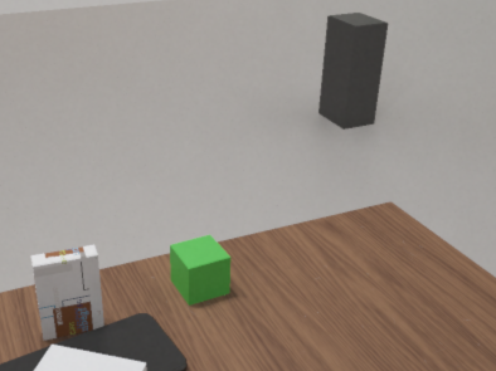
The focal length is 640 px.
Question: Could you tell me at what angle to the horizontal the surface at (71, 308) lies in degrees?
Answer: 90

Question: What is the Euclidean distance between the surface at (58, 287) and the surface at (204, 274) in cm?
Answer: 11.4

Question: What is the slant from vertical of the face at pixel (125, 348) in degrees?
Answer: 90

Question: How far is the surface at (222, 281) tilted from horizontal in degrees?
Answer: 90

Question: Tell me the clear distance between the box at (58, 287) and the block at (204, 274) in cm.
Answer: 6.7

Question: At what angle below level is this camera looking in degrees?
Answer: 28

